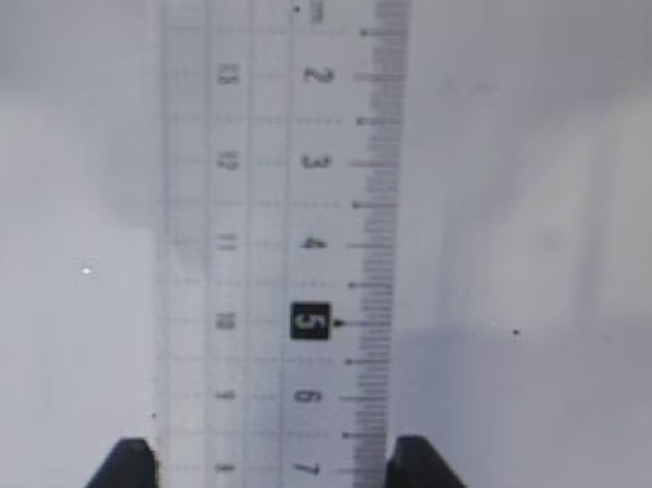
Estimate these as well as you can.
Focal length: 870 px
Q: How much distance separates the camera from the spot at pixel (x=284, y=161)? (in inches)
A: 3.9 inches.
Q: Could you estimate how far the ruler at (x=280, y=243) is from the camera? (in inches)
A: 4.0 inches.
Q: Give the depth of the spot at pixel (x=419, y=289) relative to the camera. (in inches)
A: 6.7 inches.
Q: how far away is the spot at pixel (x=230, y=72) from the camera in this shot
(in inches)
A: 3.8 inches.
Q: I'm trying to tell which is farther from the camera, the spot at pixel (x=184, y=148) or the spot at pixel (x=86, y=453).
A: The spot at pixel (x=86, y=453).
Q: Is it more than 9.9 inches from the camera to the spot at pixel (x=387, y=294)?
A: No.
